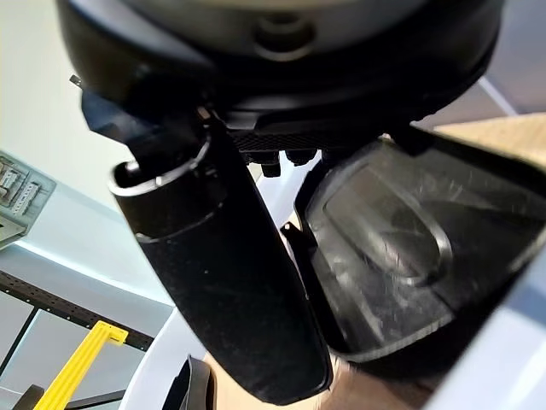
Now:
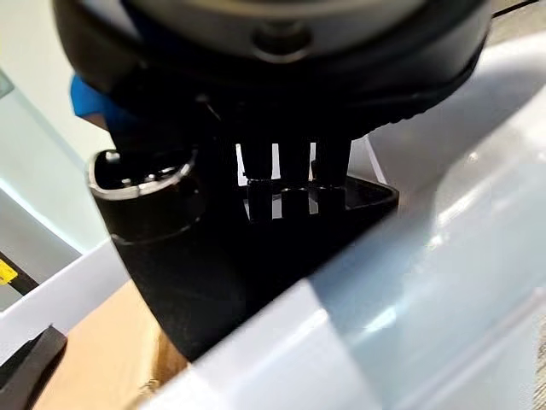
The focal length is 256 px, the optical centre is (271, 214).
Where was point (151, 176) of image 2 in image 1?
moved
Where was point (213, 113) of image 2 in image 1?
on the gripper
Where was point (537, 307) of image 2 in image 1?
out of view
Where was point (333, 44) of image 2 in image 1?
on the gripper
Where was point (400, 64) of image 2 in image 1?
on the gripper
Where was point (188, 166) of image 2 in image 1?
moved
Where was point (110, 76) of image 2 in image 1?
on the gripper
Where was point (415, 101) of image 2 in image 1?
on the gripper
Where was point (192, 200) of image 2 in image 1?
on the gripper
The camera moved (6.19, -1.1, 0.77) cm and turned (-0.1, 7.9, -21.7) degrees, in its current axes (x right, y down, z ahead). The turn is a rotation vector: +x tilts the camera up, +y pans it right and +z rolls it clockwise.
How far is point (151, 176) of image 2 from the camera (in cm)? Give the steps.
Same point in image 1: it moved, so can't triangulate
Depth ~ 6.2 cm
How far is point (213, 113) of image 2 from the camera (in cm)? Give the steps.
Same point in image 1: it moves with the camera, so can't triangulate
Depth ~ 6.0 cm
